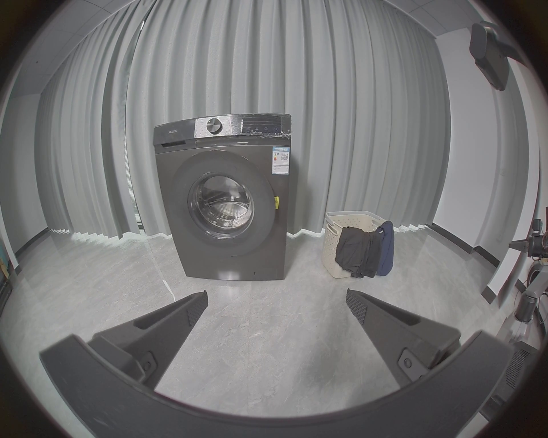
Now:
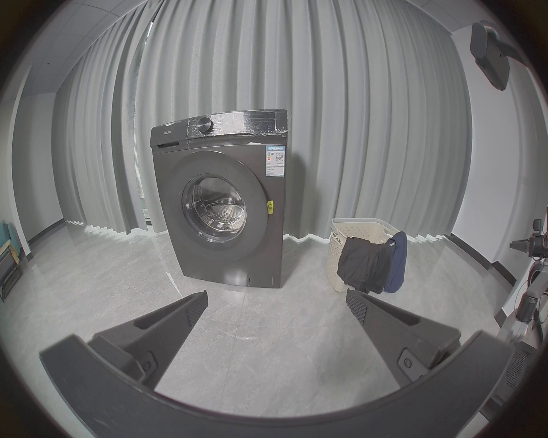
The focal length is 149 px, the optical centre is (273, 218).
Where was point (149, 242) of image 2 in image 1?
[142, 246]
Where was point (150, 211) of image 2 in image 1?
[143, 214]
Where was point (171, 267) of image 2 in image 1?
[169, 270]
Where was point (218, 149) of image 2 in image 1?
[227, 149]
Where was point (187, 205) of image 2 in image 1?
[191, 205]
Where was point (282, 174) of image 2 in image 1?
[286, 172]
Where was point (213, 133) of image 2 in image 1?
[222, 133]
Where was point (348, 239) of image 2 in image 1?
[343, 228]
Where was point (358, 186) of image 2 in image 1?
[346, 182]
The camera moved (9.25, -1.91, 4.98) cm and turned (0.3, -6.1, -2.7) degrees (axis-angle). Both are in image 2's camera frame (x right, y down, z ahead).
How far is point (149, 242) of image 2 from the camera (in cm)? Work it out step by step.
In image 1: (142, 246)
Lens distortion: too large to triangulate
Depth by eye: about 112.5 cm
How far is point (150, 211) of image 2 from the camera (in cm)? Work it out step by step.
In image 1: (143, 214)
Lens distortion: too large to triangulate
Depth by eye: about 116.3 cm
